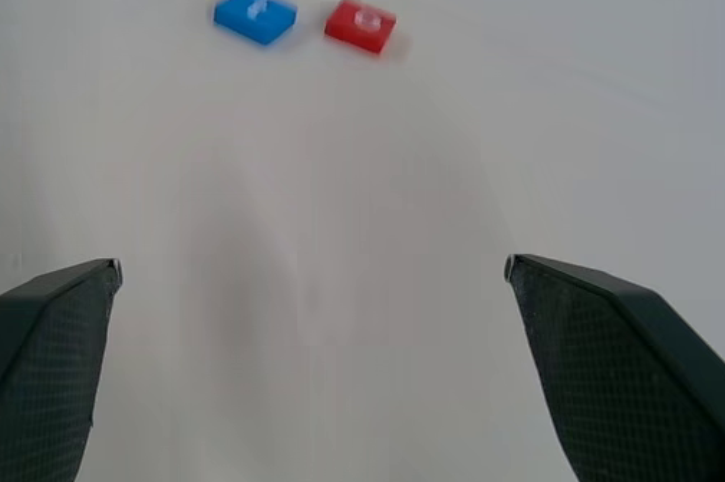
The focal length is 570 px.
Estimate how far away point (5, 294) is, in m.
0.075
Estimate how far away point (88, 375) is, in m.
0.091
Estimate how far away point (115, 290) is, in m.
0.105
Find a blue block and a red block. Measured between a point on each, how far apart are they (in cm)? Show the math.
Blue block: pixel (250, 12), depth ≈ 29.3 cm
Red block: pixel (356, 23), depth ≈ 30.3 cm
Gap across the image ≈ 5.6 cm
Depth gap = 30.3 - 29.3 = 1.0 cm
Distance = √(gap across the image² + depth gap²) = √(5.6² + 1.0²) = 5.7 cm
